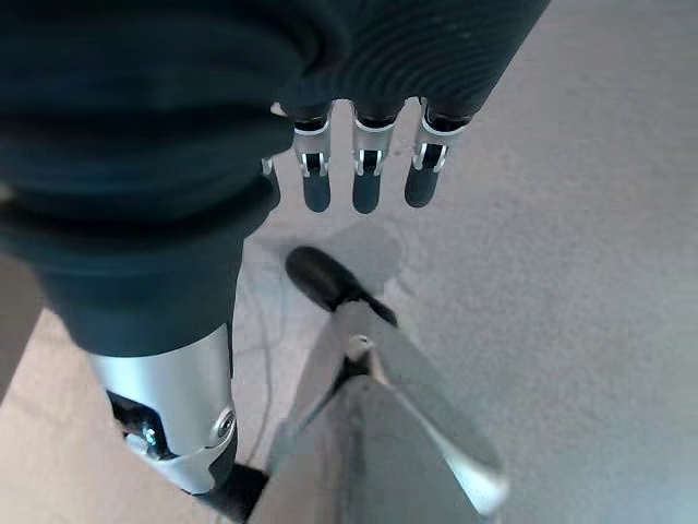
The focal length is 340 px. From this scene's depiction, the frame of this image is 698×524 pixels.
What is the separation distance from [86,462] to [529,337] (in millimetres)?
742

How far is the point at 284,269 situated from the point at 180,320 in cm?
46.8

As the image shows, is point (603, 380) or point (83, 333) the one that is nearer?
point (83, 333)

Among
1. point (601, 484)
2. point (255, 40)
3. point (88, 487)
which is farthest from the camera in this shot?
point (88, 487)

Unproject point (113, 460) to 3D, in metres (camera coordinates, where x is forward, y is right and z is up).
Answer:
(0.583, -0.368, -0.307)

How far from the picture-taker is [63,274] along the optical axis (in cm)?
6.0

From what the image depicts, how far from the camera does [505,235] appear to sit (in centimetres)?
49.9

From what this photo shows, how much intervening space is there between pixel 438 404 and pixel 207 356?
187 millimetres

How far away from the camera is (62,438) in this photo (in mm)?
592

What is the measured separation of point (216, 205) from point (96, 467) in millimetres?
726

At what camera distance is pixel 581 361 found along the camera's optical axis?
482 mm

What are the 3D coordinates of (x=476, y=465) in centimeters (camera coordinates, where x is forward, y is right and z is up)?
(20.6, 8.6, -11.2)

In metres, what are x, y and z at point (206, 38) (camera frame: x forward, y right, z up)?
(0.049, -0.018, 0.034)

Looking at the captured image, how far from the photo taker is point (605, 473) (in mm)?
474

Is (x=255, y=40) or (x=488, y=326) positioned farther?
(x=488, y=326)

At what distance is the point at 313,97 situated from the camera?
9.9 cm

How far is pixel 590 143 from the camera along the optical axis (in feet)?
1.612

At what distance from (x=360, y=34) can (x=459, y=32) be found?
0.86 inches

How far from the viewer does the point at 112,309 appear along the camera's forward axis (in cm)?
6.8

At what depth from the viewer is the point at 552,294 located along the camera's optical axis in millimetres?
489

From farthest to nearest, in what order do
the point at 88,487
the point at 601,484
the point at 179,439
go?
the point at 88,487, the point at 601,484, the point at 179,439

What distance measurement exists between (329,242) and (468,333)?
0.244 metres

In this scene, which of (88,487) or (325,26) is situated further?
(88,487)
